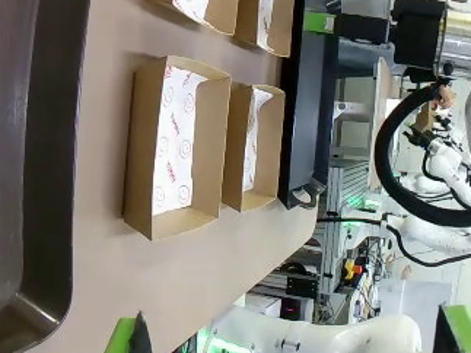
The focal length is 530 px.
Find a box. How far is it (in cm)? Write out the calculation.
Location: (213, 94)
Edges: (168, 235), (184, 58)
Apparent size = sqrt((184 - 168)^2 + (235 - 58)^2) = 178 px
Real size: about 15.7 cm
Distance from the camera = focal length * real size / apparent size = 530 * 15.7 / 178 = 46.7 cm
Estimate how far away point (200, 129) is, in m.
0.513
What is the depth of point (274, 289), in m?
2.757
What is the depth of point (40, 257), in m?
0.290
